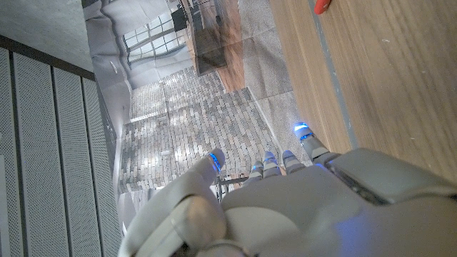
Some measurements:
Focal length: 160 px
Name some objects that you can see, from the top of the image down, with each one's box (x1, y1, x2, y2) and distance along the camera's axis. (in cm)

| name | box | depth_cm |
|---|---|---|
| window | [124, 13, 185, 64] | 67.4 |
| gray perforated metal panel | [54, 69, 101, 256] | 115.7 |
| gray perforated metal panel | [83, 79, 121, 256] | 132.3 |

